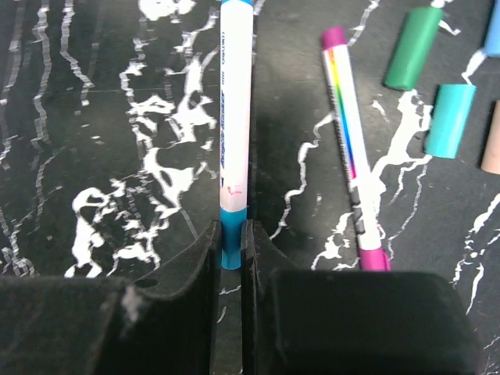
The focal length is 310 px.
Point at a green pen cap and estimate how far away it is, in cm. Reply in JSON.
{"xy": [414, 47], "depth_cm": 12.1}
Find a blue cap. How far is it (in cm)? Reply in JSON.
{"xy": [454, 101], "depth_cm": 12.5}
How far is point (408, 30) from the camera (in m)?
0.123
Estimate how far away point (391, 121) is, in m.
0.138
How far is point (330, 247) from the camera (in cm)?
15.8
